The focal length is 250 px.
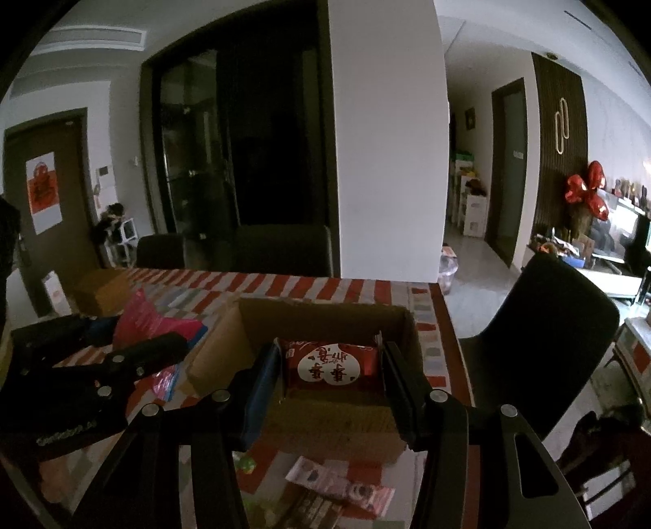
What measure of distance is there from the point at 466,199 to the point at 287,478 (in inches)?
143.25

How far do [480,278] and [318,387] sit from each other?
2481 mm

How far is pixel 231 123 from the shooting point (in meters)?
1.35

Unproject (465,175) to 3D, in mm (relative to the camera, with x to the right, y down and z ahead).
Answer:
(1985, -1538, 3052)

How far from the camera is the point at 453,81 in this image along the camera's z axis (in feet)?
8.43

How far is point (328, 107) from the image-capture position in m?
1.09

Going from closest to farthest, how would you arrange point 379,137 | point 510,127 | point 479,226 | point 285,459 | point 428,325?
1. point 285,459
2. point 428,325
3. point 379,137
4. point 510,127
5. point 479,226

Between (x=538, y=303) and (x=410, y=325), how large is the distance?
0.51m

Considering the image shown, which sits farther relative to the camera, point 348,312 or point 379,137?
point 379,137

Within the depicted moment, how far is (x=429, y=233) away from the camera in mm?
1323

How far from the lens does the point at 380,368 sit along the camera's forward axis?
104 millimetres

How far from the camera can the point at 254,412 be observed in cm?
7.3

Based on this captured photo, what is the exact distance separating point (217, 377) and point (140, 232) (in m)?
2.21

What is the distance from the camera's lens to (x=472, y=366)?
0.62 meters

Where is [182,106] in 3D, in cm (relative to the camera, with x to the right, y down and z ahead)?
(-109.3, -129.6, 128.6)

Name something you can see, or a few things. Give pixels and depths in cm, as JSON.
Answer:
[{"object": "white round label", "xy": [331, 363], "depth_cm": 10.4}]

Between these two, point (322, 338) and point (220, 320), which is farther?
point (322, 338)

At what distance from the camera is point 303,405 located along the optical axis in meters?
0.19
